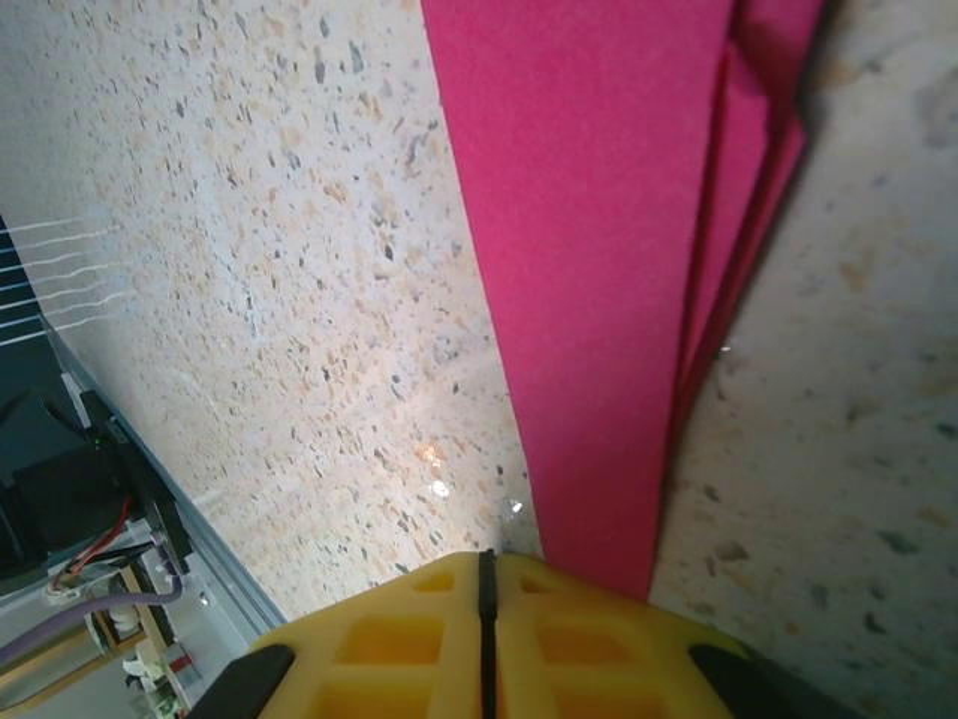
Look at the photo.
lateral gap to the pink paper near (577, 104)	7 mm right
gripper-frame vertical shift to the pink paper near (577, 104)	70 mm up
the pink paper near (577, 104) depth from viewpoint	53 mm
